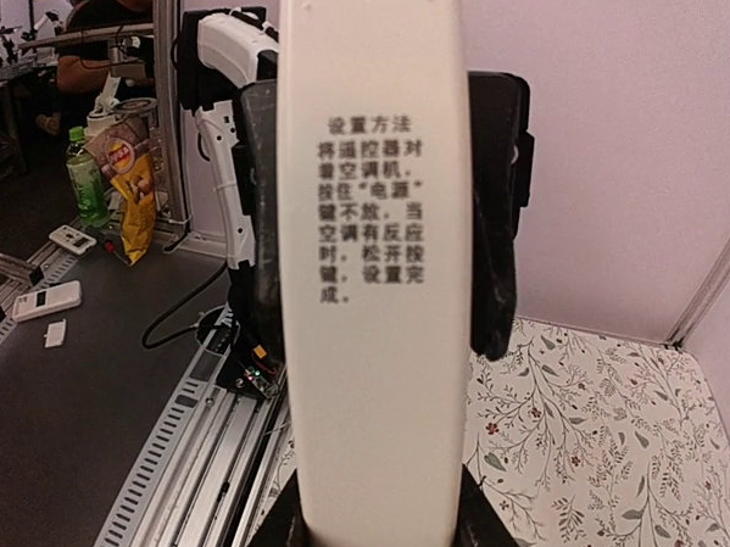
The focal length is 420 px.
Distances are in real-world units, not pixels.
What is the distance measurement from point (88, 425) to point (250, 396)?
22.2 centimetres

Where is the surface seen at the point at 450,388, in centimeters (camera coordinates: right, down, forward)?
(1.3, 1.8, 6.2)

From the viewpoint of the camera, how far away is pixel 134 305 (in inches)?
23.30

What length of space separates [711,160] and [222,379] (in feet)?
2.65

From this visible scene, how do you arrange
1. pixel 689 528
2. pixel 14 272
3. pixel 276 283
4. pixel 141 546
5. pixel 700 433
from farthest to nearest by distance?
1. pixel 14 272
2. pixel 700 433
3. pixel 689 528
4. pixel 141 546
5. pixel 276 283

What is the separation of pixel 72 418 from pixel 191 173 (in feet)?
1.48

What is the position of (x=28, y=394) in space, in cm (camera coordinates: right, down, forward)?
(-46.9, 16.9, 43.1)

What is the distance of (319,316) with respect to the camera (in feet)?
0.20

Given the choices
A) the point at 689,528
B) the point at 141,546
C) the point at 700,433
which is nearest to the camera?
the point at 141,546

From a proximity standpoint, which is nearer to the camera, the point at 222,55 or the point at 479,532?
the point at 479,532

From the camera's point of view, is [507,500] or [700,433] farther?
[700,433]

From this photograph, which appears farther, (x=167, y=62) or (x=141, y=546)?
(x=167, y=62)

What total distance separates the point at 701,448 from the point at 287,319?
2.400ft

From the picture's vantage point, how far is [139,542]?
32.8 cm

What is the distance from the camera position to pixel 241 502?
392mm

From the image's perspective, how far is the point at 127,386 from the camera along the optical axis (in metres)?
0.48

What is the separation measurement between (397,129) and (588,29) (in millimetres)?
571

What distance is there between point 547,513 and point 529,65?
576 millimetres

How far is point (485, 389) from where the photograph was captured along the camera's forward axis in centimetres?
55.3

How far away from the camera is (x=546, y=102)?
20.17 inches

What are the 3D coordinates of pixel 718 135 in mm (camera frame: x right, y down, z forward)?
(557, -217, 464)

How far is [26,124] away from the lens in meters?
2.56

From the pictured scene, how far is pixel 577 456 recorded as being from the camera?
46.9 cm
